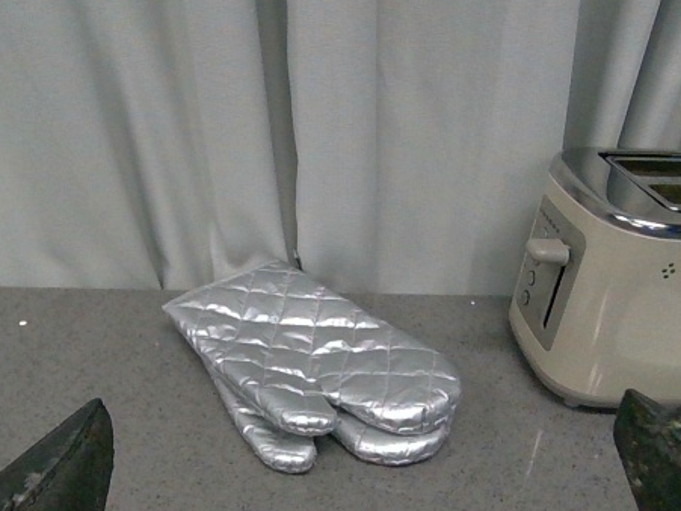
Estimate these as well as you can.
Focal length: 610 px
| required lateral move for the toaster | Right. |
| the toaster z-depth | 44 cm. |
